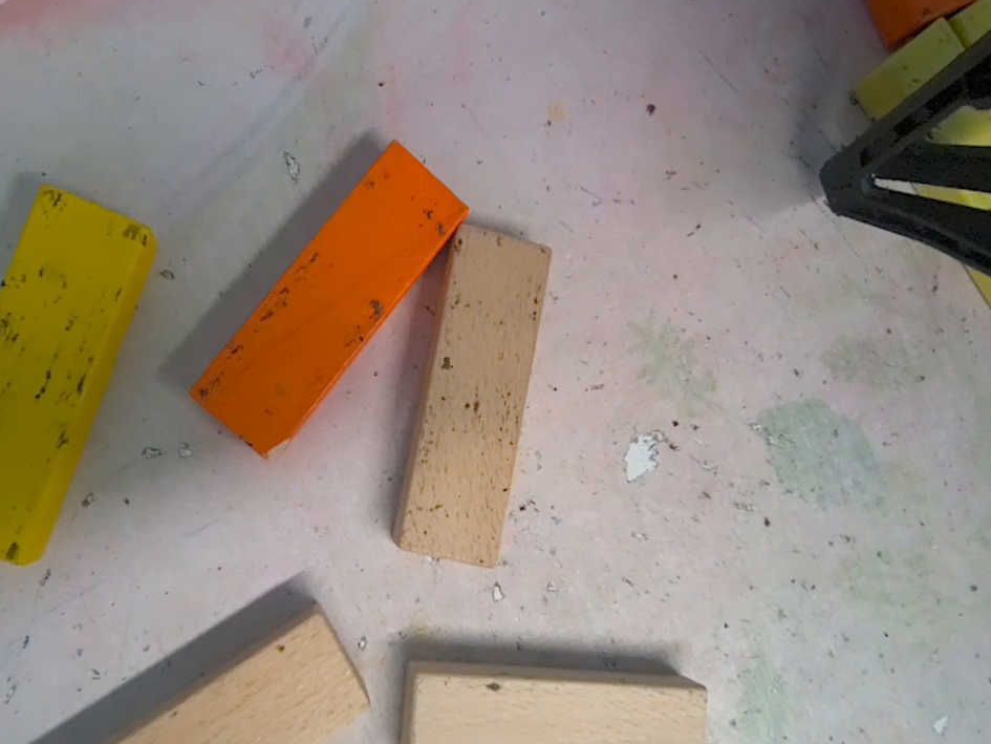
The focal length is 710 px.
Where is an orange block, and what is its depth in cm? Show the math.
Pixel: (350, 280)
Opposite edges: (228, 428), (434, 178)
Size in the image = sqrt((434 - 228)^2 + (428 - 178)^2) = 324 px
Real size: about 8.6 cm
Depth = focal length * real size / size in the image = 710 * 8.6 / 324 = 18.8 cm
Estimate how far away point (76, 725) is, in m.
0.193
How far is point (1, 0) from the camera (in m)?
0.190
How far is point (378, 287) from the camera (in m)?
0.196
